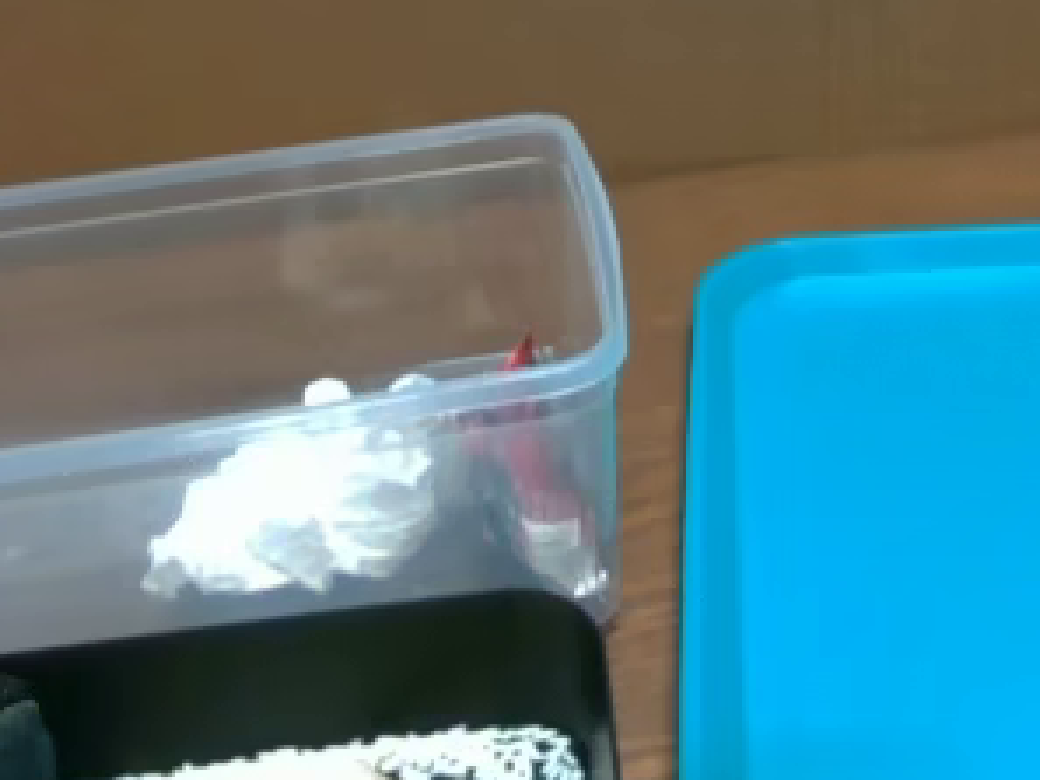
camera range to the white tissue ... 284 millimeters
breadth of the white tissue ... 63 millimeters
